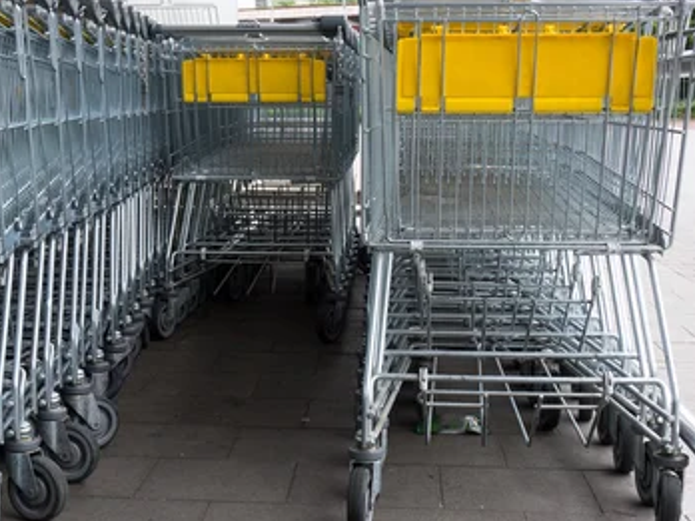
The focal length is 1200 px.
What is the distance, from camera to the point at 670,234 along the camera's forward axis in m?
3.52

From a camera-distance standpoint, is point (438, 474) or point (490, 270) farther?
point (490, 270)

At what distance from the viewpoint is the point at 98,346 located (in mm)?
4634

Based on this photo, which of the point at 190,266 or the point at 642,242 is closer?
the point at 642,242

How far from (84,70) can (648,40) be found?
2.20m

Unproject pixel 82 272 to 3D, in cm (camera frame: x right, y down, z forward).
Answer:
(-104, 5, 469)

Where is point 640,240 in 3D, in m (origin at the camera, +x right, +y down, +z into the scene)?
(0.86, -0.06, 3.64)

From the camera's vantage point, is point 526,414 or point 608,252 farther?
point 526,414

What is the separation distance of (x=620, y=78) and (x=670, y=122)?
8.0 inches

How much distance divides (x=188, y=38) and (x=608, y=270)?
2735mm

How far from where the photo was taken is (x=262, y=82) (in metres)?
5.98

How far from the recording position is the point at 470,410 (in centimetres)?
503

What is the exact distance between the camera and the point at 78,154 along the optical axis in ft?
15.0

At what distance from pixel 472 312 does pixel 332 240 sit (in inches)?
70.8

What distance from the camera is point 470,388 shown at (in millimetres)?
5421

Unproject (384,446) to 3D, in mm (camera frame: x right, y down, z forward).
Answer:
(117, 587, 3806)

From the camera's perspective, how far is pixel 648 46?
3.53 metres

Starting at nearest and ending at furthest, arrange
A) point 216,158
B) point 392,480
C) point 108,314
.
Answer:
point 392,480 < point 108,314 < point 216,158

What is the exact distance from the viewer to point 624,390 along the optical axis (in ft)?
13.3

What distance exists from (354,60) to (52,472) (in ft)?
10.4

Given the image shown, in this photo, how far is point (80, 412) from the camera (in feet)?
14.0

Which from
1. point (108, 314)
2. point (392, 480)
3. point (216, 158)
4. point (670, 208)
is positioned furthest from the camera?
point (216, 158)

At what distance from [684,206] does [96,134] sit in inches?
374
